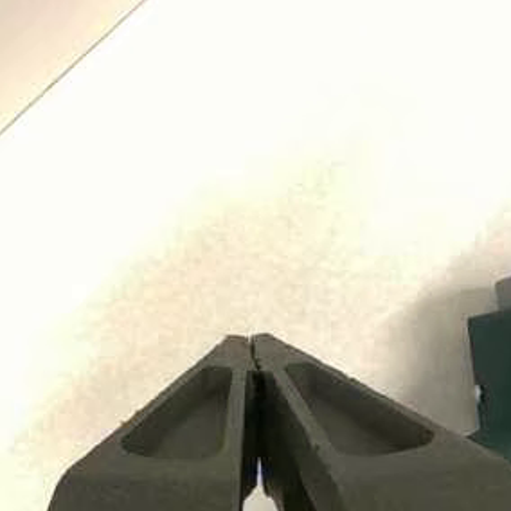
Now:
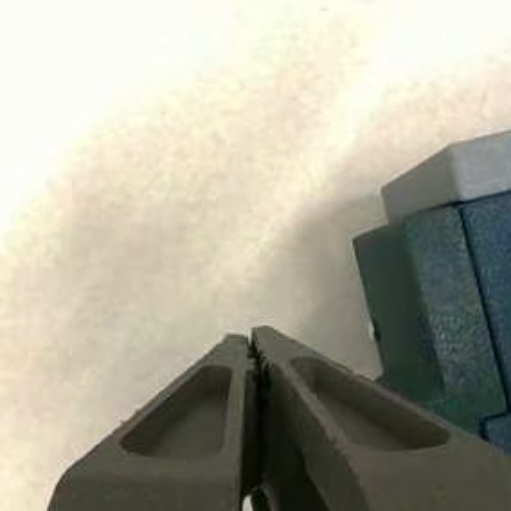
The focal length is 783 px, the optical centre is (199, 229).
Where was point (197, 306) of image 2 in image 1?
[329, 355]
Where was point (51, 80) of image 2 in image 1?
[237, 156]
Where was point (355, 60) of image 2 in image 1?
[482, 179]
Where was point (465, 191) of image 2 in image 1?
out of view
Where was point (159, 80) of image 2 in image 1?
[323, 170]
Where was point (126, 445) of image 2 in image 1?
on the gripper
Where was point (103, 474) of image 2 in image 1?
on the gripper
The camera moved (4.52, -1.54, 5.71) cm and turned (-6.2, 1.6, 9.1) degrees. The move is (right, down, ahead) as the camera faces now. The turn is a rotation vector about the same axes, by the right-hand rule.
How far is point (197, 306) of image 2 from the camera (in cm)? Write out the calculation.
In image 1: (329, 355)
Lens distortion: small
Corrected for the turn = (329, 355) rotated by (6.2, -1.6, -9.1) degrees = (317, 249)
Shift in x = 317 - 197 = 120 px
Pixels from centre = 317 - 199 = 118 px
Depth = (focal length * move right - pixels from centre * move ahead) / shift = (783 * 4.52 - 118 * 5.71) / 120 = (3539.16 - 673.78) / 120 = 2865.38 / 120 = 23.9 cm
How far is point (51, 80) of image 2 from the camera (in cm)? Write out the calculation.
In image 1: (237, 156)
Lens distortion: small
Corrected for the turn = (237, 156) rotated by (6.2, -1.6, -9.1) degrees = (197, 66)
Shift in x = 197 - 51 = 146 px
Pixels from centre = 197 - 199 = -2 px
Depth = (focal length * move right - pixels from centre * move ahead) / shift = (783 * 4.52 - (-2) * 5.71) / 146 = (3539.16 - (-11.42)) / 146 = 3550.58 / 146 = 24.3 cm
